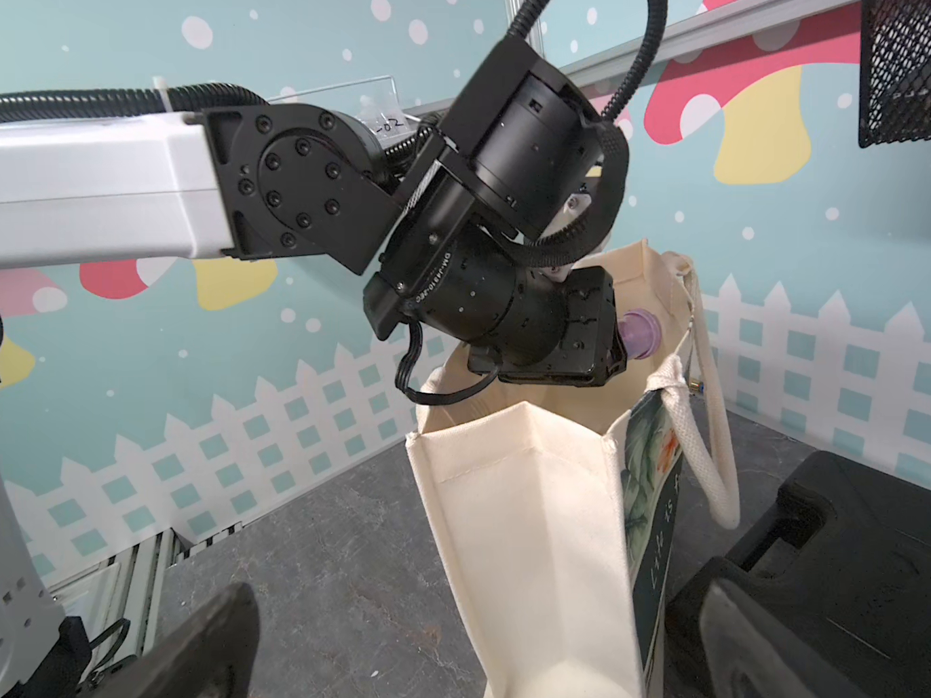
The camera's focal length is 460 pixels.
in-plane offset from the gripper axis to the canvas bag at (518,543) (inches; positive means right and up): [0.8, -5.1]
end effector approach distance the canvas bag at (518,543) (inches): 5.4
